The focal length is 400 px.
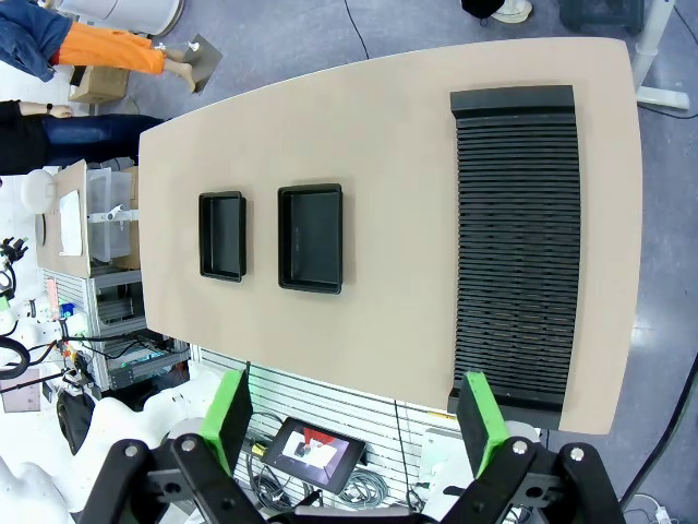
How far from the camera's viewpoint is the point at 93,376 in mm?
1794

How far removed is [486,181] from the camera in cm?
52.4

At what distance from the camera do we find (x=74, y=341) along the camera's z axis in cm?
174.9

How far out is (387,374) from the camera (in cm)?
67.5

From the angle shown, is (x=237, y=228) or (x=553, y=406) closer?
(x=553, y=406)

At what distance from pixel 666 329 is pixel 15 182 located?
4014 mm

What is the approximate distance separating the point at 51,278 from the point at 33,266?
0.66 meters

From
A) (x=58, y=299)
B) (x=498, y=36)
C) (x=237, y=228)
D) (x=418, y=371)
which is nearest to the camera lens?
(x=418, y=371)

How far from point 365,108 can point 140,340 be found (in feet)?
7.25

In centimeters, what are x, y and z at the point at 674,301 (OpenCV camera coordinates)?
(117.8, 10.5, 105.4)

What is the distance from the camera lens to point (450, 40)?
1328 millimetres

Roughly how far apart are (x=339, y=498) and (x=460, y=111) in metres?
0.96

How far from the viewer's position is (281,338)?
795 mm

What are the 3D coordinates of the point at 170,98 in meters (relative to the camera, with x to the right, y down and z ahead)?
(-1.193, -1.169, 2.265)

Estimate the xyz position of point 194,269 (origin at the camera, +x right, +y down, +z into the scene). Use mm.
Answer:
(-382, -9, 923)

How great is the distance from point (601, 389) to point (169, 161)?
1071 mm

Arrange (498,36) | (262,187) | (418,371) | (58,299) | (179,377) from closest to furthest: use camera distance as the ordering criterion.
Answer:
(418,371)
(262,187)
(498,36)
(58,299)
(179,377)

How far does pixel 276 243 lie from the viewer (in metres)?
0.77

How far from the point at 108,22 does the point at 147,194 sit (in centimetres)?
201.1

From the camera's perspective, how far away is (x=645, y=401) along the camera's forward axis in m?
1.13

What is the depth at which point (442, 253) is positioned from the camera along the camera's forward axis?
0.60 m

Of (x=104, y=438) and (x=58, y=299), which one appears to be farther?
(x=58, y=299)

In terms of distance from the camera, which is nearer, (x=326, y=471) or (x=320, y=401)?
(x=326, y=471)
